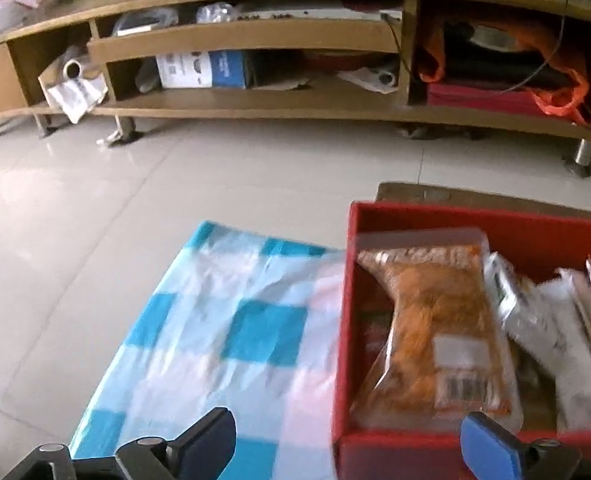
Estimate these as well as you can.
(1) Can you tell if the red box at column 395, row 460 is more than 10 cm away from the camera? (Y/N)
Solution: Y
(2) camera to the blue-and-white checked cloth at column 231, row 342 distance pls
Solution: 32.4 cm
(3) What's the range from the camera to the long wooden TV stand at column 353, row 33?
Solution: 74.4 cm
